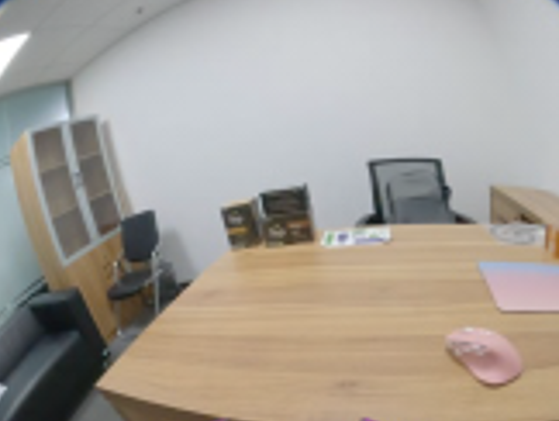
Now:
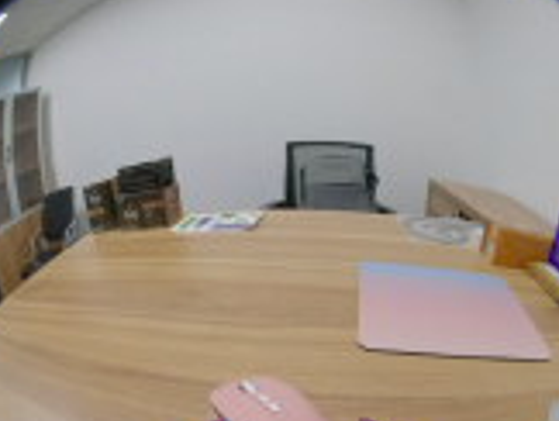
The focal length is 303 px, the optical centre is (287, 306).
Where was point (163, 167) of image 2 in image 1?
[304, 192]
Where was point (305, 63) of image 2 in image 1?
[367, 85]
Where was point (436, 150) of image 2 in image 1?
[489, 156]
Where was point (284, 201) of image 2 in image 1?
[375, 215]
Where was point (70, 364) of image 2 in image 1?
[317, 341]
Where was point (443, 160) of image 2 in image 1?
[496, 165]
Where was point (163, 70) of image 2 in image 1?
[233, 96]
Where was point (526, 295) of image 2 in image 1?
out of view
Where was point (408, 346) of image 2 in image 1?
[523, 308]
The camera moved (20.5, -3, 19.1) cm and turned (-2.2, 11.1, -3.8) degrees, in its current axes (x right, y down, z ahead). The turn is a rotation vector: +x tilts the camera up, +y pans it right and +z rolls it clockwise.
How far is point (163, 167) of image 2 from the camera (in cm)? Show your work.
Same point in image 1: (304, 192)
Lens distortion: too large to triangulate
Depth by eye: about 61.6 cm
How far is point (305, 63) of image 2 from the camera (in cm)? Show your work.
Same point in image 1: (367, 85)
Lens distortion: too large to triangulate
Depth by eye: about 130.3 cm
